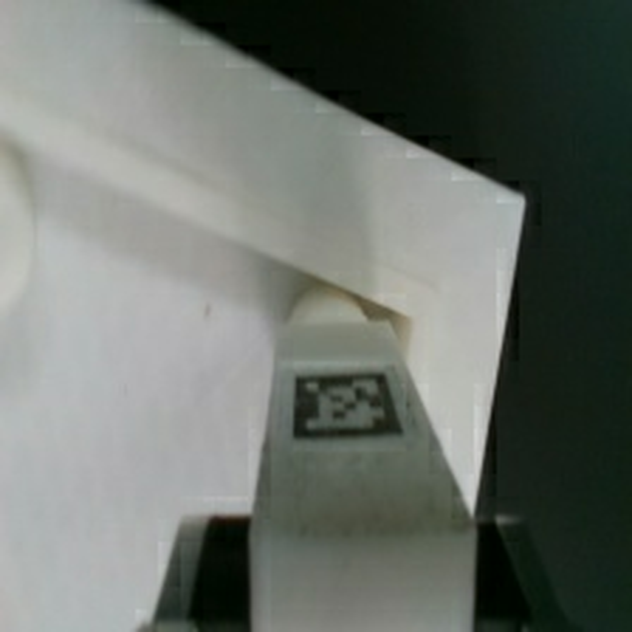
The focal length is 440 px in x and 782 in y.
Please tell me the depth of the surface at (38,585) as seen from the camera. Answer in a sentence.
=> Along the camera's viewing axis, the surface at (38,585) is 15.5 cm out.
In terms of distance to the camera, which is greater: the surface at (438,416) or the surface at (608,119)? Answer in a sentence.
=> Between the surface at (438,416) and the surface at (608,119), the one lying at greater depth is the surface at (608,119).
How far is the surface at (551,427) from me, looking through this camera? Answer in a sentence.
=> The camera is separated from the surface at (551,427) by 16.3 cm.
What's the camera depth reading for the surface at (224,418)? Answer in a sentence.
=> The distance from the camera to the surface at (224,418) is 15.3 cm.
